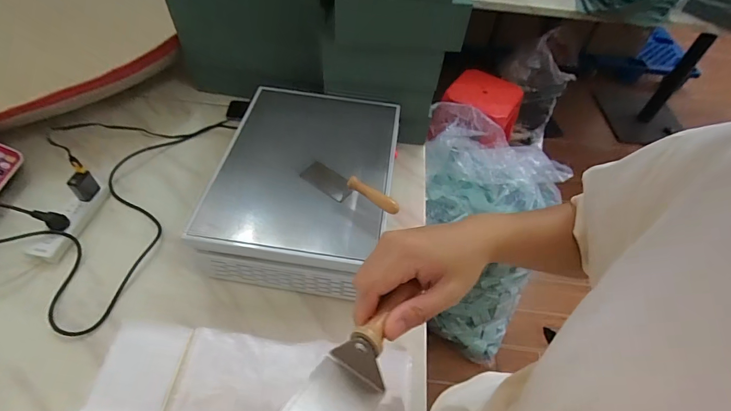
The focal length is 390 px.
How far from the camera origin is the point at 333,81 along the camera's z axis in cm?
79.7

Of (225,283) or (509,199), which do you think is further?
(509,199)

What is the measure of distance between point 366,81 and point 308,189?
266 mm

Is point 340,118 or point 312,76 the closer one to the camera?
point 340,118

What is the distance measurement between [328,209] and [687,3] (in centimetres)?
170.6

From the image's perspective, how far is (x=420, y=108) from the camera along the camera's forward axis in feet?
2.796

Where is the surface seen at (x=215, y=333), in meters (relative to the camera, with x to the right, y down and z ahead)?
(-0.250, 0.213, 0.650)

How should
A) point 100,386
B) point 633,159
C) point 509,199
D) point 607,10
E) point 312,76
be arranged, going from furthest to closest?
point 607,10
point 509,199
point 312,76
point 100,386
point 633,159

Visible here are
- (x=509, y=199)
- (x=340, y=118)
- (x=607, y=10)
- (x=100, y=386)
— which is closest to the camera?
(x=100, y=386)

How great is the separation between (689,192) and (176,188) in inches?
33.08

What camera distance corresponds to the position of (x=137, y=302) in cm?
66.4

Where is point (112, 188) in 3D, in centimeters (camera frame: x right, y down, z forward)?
(-52.8, -3.6, 81.4)

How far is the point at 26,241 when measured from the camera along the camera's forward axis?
0.701 meters

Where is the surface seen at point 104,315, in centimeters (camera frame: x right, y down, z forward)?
(-43.4, 18.3, 64.9)

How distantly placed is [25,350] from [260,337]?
360 millimetres

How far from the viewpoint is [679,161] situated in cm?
25.8

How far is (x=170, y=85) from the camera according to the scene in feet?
3.310

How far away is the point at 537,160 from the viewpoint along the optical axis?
1.220 metres

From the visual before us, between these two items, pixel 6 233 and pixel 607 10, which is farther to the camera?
pixel 607 10

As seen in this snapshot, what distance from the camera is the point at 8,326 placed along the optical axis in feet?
2.066

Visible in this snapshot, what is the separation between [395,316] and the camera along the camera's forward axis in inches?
10.55

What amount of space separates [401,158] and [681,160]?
2.339ft

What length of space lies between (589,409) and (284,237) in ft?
1.549
